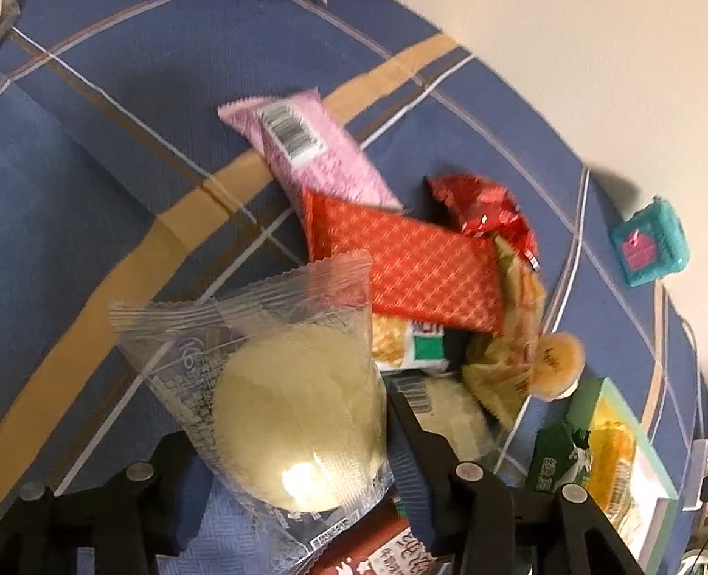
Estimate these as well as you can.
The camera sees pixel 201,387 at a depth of 9 cm.
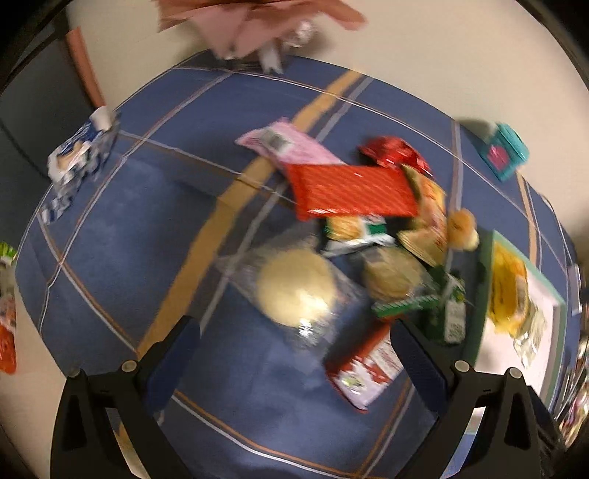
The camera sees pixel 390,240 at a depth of 20 cm.
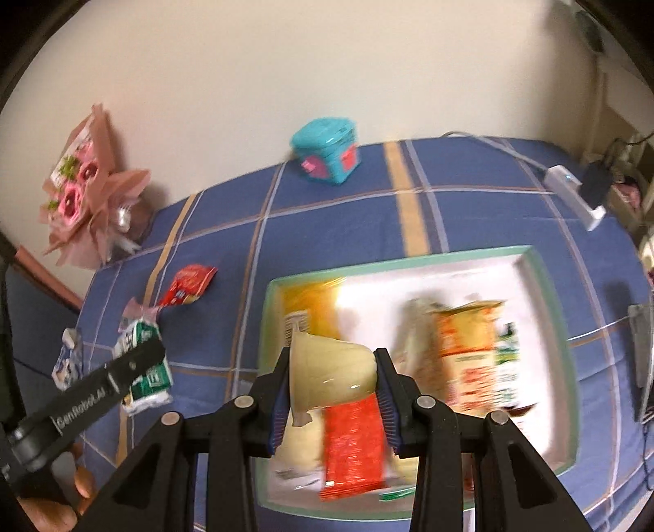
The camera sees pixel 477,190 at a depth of 29 cm.
